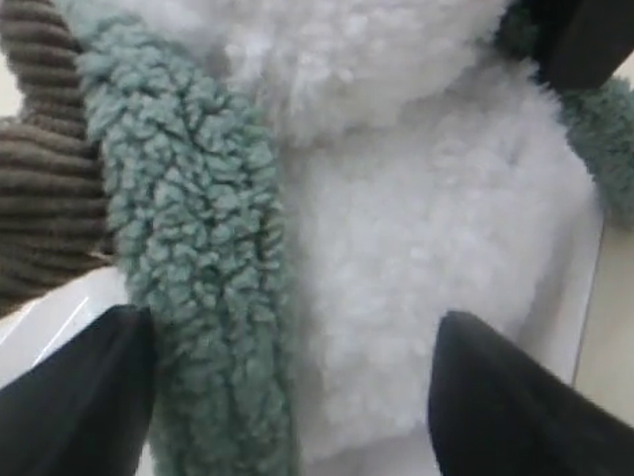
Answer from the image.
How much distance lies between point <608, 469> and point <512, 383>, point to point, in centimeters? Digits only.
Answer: 2.2
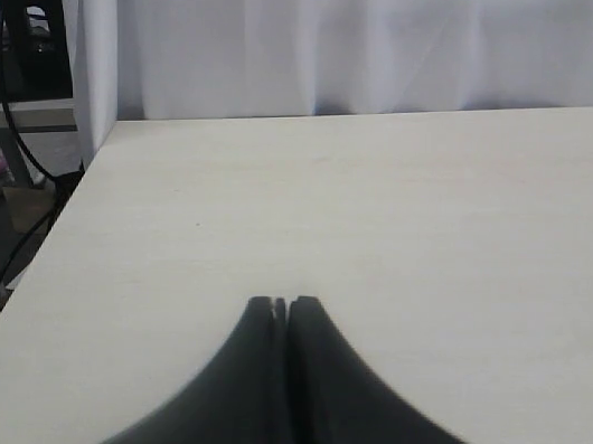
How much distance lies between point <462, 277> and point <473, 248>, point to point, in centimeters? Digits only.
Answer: 4.0
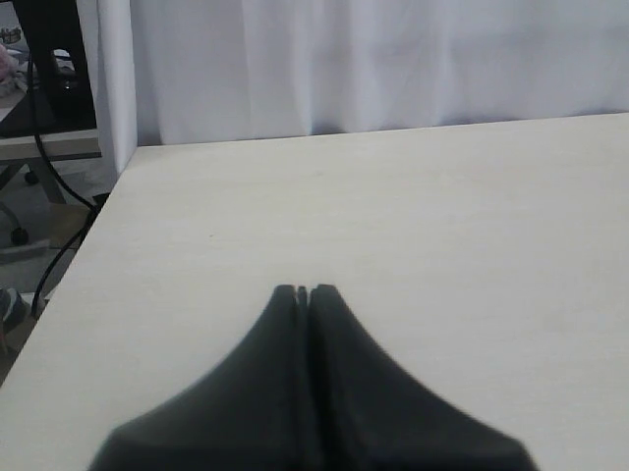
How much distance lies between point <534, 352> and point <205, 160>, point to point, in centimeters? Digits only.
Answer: 44.7
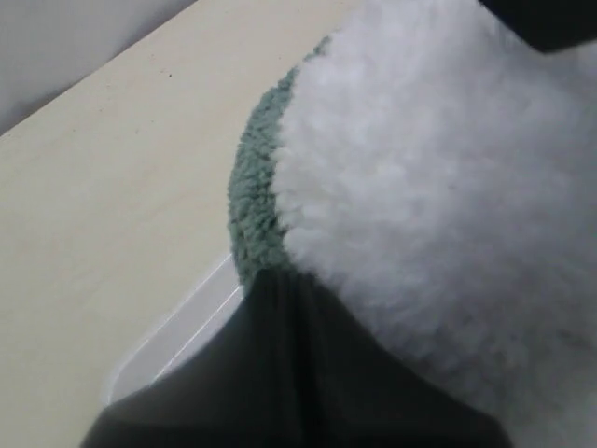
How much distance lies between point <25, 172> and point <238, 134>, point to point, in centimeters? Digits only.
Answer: 15.8
